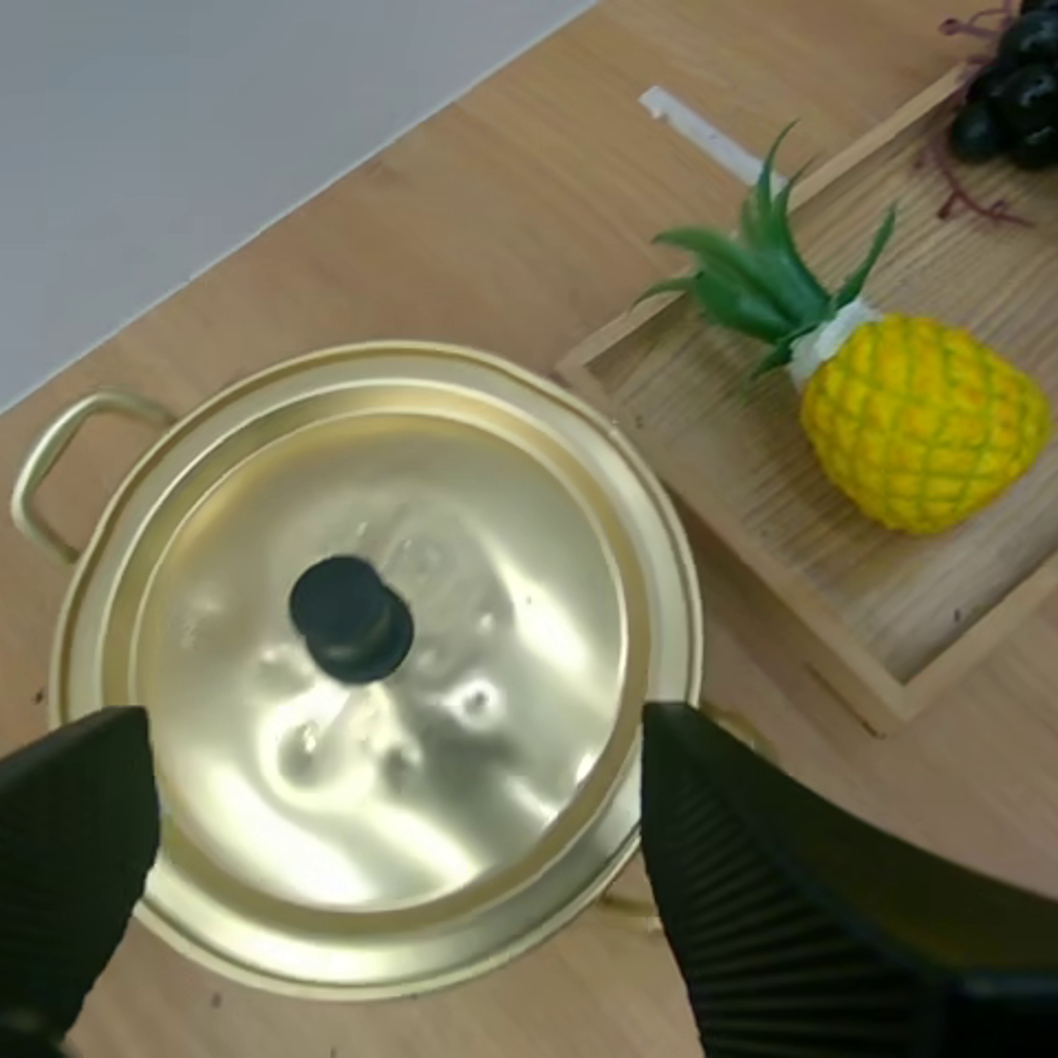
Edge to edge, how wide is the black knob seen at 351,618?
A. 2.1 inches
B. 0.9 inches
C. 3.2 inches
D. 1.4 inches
B
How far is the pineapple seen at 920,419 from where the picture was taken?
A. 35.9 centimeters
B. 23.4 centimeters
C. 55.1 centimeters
B
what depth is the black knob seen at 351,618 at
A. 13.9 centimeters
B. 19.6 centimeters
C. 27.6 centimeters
B
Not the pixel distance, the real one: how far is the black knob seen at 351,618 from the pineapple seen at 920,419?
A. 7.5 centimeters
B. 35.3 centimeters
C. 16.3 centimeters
C
